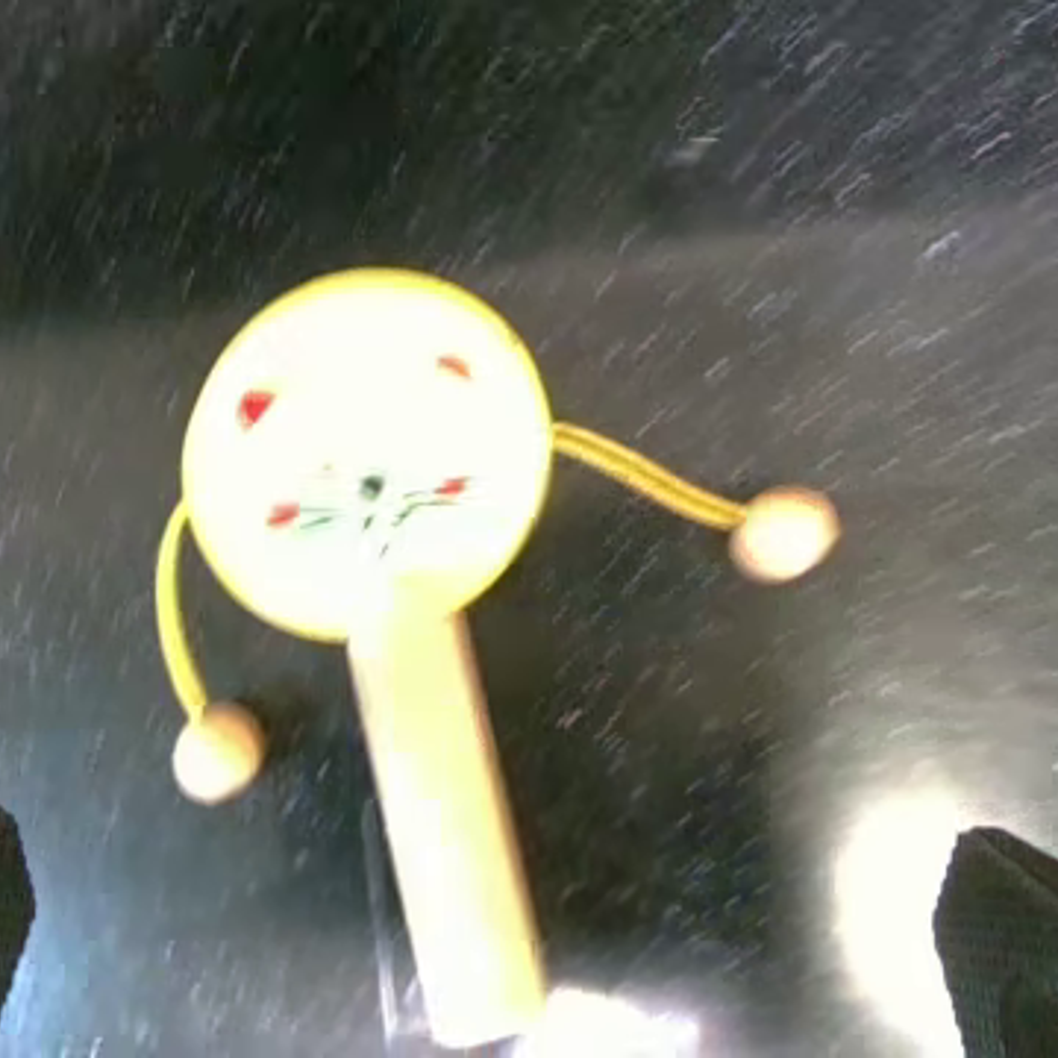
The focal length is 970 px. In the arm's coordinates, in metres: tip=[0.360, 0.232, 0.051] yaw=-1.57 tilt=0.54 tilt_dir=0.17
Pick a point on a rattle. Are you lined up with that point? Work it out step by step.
Rattle: at (374, 442)
Spot straight below the gripper: (500, 797)
Gap right in the picture ≈ -0.017 m
Gap up in the picture ≈ 0.043 m
Picture right, in the arm's axes = (cos(yaw), sin(yaw)) = (cos(-1.57), sin(-1.57)) = (0.001, -1.000)
Picture up, in the arm's axes = (-sin(yaw), cos(yaw)) = (1.000, 0.001)
Move = gap right × picture right + gap up × picture up = -0.017 × (0.001, -1.000) + 0.043 × (1.000, 0.001) = (0.043, 0.017) m
New position = tip + move = (0.360, 0.232) + (0.043, 0.017) = (0.403, 0.249) m
Length of the move = √(0.043² + 0.017²) = 0.046 m
Lined up (within 0.02 m)? 0.046 ≥ 0.02, so no
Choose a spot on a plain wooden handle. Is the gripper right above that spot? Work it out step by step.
Plain wooden handle: at (412, 659)
Spot straight below the gripper: (500, 797)
Gap right in the picture ≈ -0.011 m
Gap up in the picture ≈ 0.016 m
Picture right, in the arm's axes = (cos(yaw), sin(yaw)) = (cos(-1.57), sin(-1.57)) = (0.001, -1.000)
Picture up, in the arm's axes = (-sin(yaw), cos(yaw)) = (1.000, 0.001)
Move = gap right × picture right + gap up × picture up = -0.011 × (0.001, -1.000) + 0.016 × (1.000, 0.001) = (0.016, 0.011) m
New position = tip + move = (0.360, 0.232) + (0.016, 0.011) = (0.376, 0.243) m
Length of the move = √(0.016² + 0.011²) = 0.019 m
Lined up (within 0.02 m)? 0.019 < 0.02, so yes
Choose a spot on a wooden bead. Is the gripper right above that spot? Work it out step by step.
Wooden bead: at (786, 539)
Spot straight below the gripper: (500, 797)
Gap right in the picture ≈ 0.036 m
Gap up in the picture ≈ 0.032 m
Picture right, in the arm's axes = (cos(yaw), sin(yaw)) = (cos(-1.57), sin(-1.57)) = (0.001, -1.000)
Picture up, in the arm's axes = (-sin(yaw), cos(yaw)) = (1.000, 0.001)
Move = gap right × picture right + gap up × picture up = 0.036 × (0.001, -1.000) + 0.032 × (1.000, 0.001) = (0.032, -0.036) m
New position = tip + move = (0.360, 0.232) + (0.032, -0.036) = (0.392, 0.196) m
Length of the move = √(0.032² + (-0.036)²) = 0.048 m
Lined up (within 0.02 m)? 0.048 ≥ 0.02, so no
